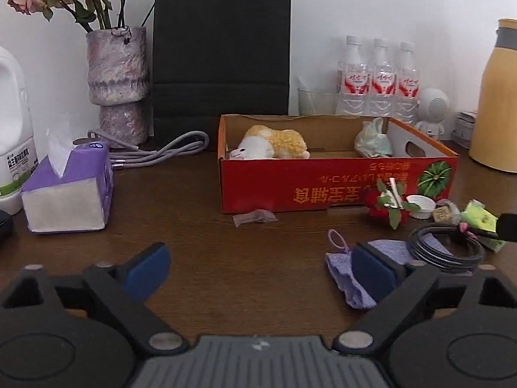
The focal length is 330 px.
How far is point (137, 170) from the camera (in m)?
0.503
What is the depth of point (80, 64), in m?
0.635
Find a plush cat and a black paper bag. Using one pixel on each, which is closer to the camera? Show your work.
Plush cat: pixel (261, 142), depth ≈ 49.0 cm
Black paper bag: pixel (220, 48), depth ≈ 54.7 cm
Depths: 49.0 < 54.7
Closer: plush cat
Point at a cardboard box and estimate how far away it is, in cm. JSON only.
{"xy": [327, 179], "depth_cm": 38.3}
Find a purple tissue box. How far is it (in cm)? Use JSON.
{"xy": [73, 201], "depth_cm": 31.2}
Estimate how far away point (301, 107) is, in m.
0.648
